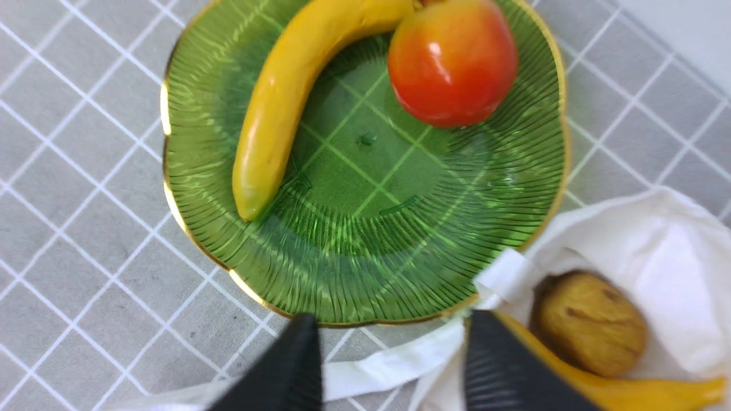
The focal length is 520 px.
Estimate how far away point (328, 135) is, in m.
0.350
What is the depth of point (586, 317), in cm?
30.2
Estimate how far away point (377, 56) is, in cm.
35.5
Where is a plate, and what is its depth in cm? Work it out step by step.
Position in the image: (409, 197)
Edge pixels: (163, 163), (568, 163)
Size in the image = 568 - 163 = 405 px
Actual size ~ 24.5 cm
Distance from the camera = focal length * actual size / size in the image = 520 * 24.5 / 405 = 31.5 cm
